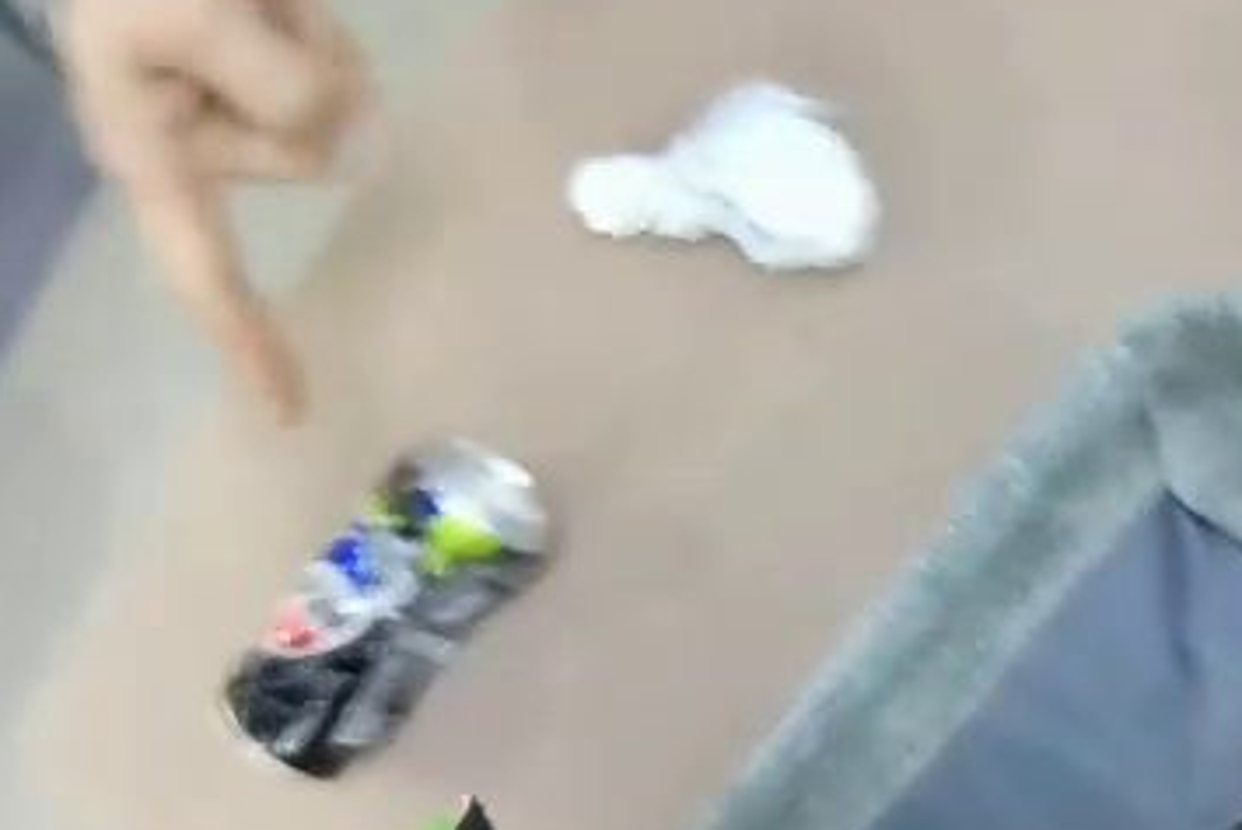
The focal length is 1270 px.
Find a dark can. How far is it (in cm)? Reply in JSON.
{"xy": [393, 604], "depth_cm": 36.6}
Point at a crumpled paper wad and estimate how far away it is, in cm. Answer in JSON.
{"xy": [729, 173], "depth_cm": 35.8}
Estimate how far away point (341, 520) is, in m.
0.422
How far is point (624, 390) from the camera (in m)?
0.398
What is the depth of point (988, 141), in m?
0.375
